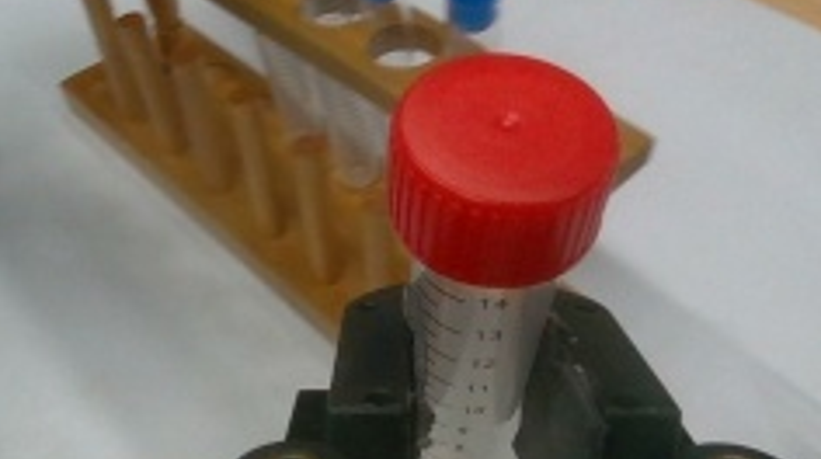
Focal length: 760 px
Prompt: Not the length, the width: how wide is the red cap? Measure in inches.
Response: 0.6 inches

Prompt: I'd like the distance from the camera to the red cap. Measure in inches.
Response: 2.2 inches

